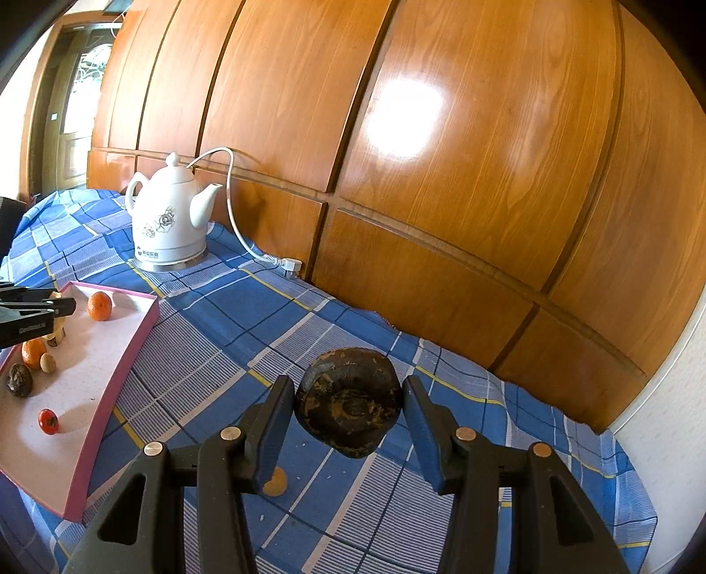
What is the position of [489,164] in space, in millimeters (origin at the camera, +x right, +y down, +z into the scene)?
(200, -204, 305)

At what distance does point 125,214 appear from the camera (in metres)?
0.527

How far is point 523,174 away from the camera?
0.289m

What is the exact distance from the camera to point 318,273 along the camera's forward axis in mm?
500

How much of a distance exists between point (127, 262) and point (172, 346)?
249 mm

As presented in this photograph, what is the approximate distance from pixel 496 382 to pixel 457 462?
407 mm

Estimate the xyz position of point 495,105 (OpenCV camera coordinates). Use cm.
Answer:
(20.9, -28.6, 25.9)

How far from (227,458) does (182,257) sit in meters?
0.441

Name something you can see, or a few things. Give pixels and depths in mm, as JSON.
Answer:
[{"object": "dark fruit", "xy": [348, 413], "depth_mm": 111}, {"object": "worktop", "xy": [264, 318], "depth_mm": 378}]

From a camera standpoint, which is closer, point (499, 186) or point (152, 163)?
point (499, 186)

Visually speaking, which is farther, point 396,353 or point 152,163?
point 152,163

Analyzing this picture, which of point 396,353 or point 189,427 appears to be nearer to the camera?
point 189,427

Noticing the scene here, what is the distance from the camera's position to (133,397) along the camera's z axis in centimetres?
20.8

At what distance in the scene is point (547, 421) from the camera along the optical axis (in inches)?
13.86

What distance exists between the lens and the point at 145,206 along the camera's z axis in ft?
1.080

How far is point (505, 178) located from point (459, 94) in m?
0.140

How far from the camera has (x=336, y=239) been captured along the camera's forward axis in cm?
45.7

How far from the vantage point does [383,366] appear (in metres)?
0.113
